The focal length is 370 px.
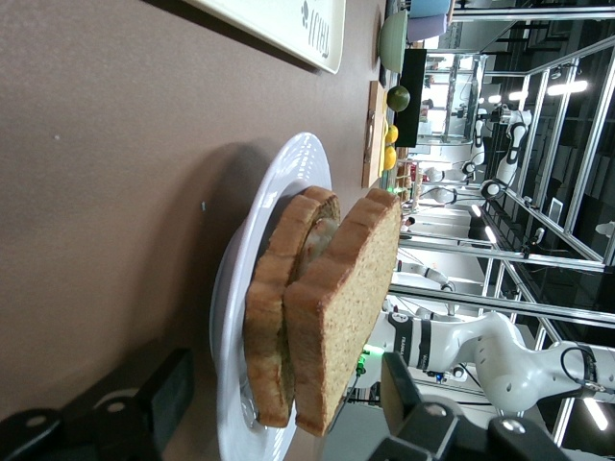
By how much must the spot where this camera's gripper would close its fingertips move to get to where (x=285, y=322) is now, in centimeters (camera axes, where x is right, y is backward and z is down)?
(-0.1, -1.4, -2.0)

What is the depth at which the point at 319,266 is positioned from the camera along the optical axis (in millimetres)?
183

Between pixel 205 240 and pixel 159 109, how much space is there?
0.07 metres

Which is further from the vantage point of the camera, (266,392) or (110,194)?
(266,392)

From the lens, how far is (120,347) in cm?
13.6

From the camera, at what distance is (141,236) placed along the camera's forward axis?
141mm

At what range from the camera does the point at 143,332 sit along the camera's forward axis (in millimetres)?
148

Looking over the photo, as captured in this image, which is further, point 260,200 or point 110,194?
point 260,200

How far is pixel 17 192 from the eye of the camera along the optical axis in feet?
0.31

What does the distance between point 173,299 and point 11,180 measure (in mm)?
86

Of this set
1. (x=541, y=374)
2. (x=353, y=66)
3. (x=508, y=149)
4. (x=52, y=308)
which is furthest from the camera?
(x=508, y=149)

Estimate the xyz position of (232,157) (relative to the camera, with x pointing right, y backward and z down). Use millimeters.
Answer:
(-44, -207, -43)

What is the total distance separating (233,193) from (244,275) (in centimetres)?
7.2

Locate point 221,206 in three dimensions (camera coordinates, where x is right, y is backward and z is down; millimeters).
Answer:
(-48, -201, -16)

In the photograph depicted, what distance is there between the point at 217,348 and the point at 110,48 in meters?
0.13

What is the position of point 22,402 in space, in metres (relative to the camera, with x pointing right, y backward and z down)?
(-0.079, -0.101, 0.046)

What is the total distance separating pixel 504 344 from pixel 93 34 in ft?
2.84

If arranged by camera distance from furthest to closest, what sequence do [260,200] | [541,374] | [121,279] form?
[541,374] > [260,200] > [121,279]

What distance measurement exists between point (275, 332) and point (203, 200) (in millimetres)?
73

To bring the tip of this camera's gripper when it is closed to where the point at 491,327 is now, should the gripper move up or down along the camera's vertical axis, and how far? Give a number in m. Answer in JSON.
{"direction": "down", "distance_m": 0.145}

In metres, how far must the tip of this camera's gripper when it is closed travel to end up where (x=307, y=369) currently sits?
0.03

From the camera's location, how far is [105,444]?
92mm

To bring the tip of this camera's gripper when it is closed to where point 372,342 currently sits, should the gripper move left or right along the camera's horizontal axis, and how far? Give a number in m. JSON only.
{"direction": "right", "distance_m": 0.145}

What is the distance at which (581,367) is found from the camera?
714 millimetres

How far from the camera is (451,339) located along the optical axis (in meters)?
0.80

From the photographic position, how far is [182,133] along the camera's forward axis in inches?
6.26

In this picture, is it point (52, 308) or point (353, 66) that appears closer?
point (52, 308)
